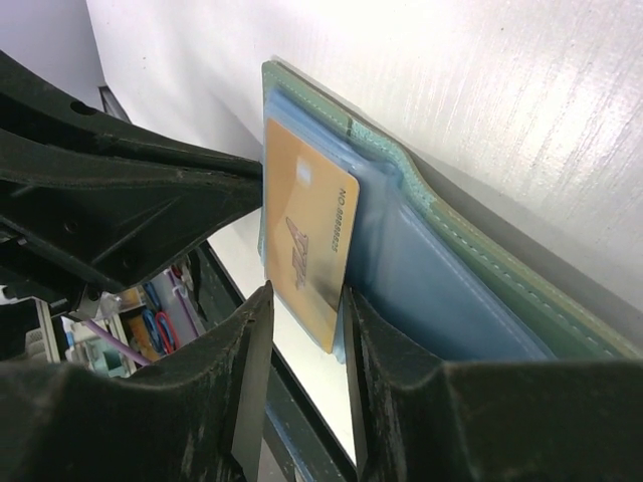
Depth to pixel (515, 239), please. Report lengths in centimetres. approx. 9.1 cm
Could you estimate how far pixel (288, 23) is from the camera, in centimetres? approx. 13.9 cm
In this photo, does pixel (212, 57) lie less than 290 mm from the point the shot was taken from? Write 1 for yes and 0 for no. 1
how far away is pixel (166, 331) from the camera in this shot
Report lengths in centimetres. approx. 74.3 cm
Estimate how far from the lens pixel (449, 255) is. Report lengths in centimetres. approx. 10.0 cm
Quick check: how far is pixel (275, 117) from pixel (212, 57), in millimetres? approx. 91 mm
